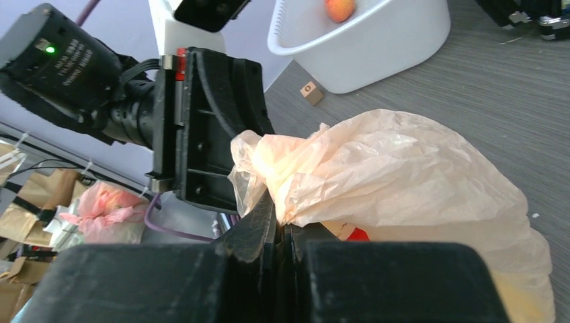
In camera coordinates, the spot at pixel (x=95, y=237) has a depth of 718mm.
The spot at pixel (x=461, y=148) lies at roughly 128mm from the camera.
The distance separating the spot at pixel (x=62, y=77) and the spot at pixel (x=245, y=246) is roughly 195mm.
The spot at pixel (x=388, y=213) lies at a distance from the spot at pixel (x=461, y=148) of about 55mm.
The straight-line distance between the spot at pixel (x=95, y=237) and the spot at pixel (x=420, y=212) is 825mm.
